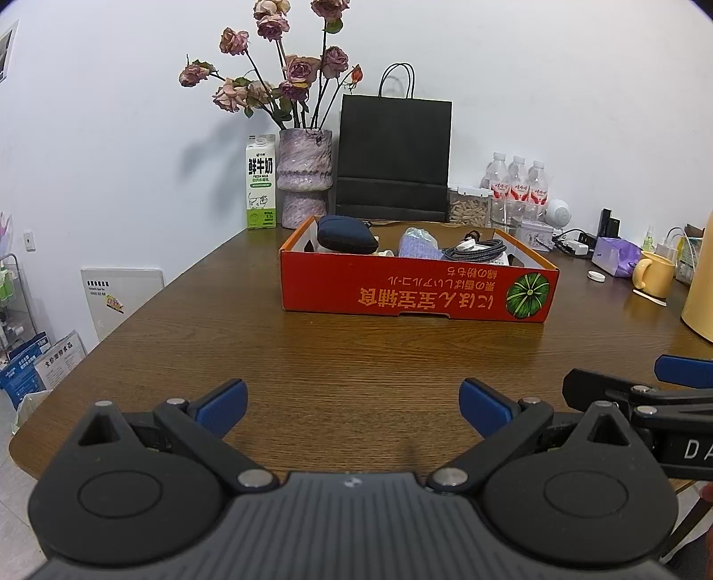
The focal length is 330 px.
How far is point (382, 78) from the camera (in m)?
0.718
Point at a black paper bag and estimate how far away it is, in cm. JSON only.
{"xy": [393, 160], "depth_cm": 72.1}
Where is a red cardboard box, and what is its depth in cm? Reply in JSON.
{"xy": [414, 295], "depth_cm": 37.1}
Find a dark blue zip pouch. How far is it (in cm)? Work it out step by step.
Pixel: (347, 233)
Opposite edges: (317, 232), (375, 237)
Span in pixels = sqrt((375 - 317)^2 + (237 - 232)^2) = 58 px
Actual span ≈ 7.1 cm
Depth = focal length * actual span / span in pixels = 330 * 7.1 / 58 = 40.4 cm
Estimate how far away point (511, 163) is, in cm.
79.5
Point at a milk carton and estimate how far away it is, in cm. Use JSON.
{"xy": [260, 182], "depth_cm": 76.4}
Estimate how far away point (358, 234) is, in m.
0.397
